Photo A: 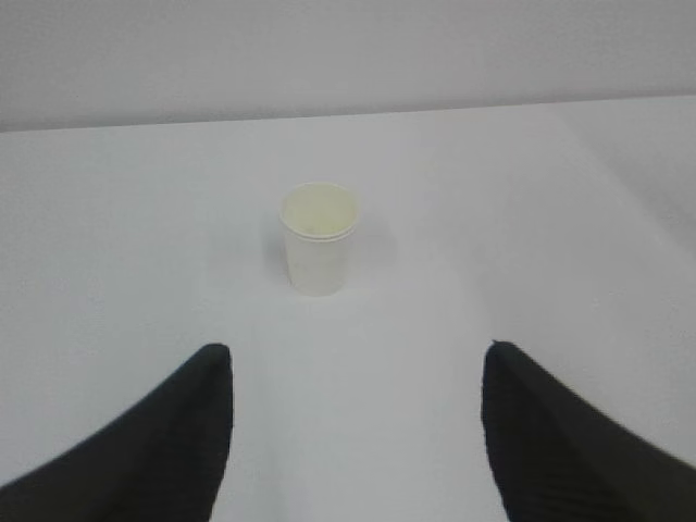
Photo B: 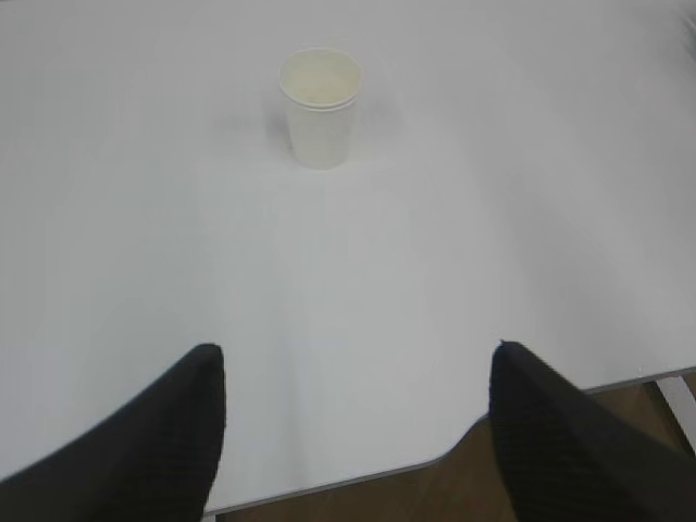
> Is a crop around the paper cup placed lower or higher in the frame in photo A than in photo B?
Lower
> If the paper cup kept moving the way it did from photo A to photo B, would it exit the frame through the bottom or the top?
The top
